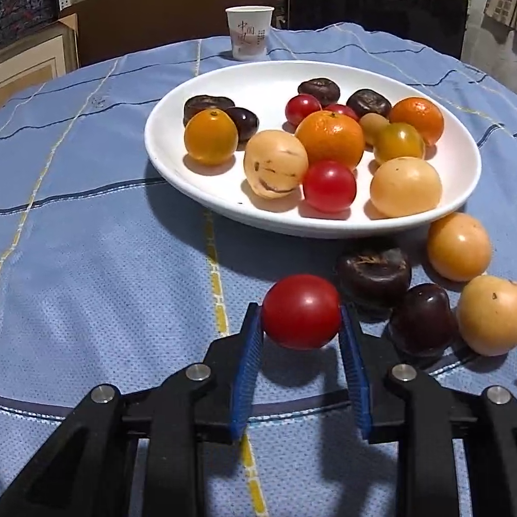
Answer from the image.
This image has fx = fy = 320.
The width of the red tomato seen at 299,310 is 28 millimetres.
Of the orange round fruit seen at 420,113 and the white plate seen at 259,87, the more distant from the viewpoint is the white plate.
